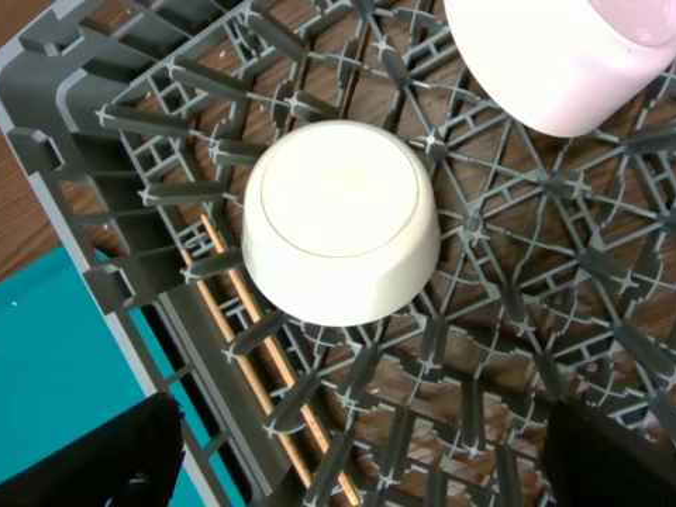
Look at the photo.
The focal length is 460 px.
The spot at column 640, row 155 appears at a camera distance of 26.4 cm.
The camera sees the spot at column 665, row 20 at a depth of 18.9 cm.
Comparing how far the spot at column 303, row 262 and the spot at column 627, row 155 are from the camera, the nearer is the spot at column 303, row 262.
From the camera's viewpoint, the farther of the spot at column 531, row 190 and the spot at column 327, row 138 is the spot at column 531, row 190.
